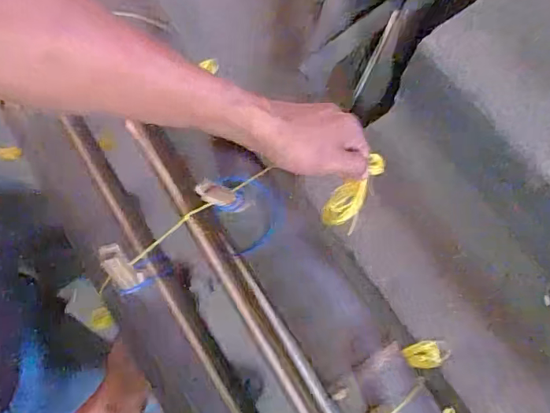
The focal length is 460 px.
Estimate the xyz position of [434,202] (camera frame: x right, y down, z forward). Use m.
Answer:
(0.358, -0.010, 1.038)

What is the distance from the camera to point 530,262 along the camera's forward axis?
98.6cm

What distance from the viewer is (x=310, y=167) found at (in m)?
0.372

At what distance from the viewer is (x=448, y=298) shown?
1.057 metres

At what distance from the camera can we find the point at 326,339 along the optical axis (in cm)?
34.1

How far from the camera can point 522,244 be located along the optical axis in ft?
3.239

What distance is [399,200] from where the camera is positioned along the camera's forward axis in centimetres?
106.1

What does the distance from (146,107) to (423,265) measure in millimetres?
916

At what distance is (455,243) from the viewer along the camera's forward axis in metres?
1.045

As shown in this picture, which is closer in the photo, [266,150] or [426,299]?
[266,150]

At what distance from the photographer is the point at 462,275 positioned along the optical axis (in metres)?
1.046

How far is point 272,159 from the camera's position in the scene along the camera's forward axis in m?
0.368

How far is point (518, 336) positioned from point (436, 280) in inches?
8.01

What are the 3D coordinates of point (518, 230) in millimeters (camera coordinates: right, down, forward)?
(520, 51, 986)

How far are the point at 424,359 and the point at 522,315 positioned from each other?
67.6 centimetres

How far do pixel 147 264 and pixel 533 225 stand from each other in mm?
885

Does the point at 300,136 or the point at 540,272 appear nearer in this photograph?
the point at 300,136

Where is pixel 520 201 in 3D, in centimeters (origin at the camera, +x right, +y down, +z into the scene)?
(51.6, -1.1, 97.3)

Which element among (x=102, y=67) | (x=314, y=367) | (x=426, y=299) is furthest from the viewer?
(x=426, y=299)

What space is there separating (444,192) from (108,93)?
2.914 feet

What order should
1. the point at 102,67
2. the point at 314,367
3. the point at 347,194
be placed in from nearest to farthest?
1. the point at 102,67
2. the point at 314,367
3. the point at 347,194

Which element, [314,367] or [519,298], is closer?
[314,367]

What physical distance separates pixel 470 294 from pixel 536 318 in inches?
5.39
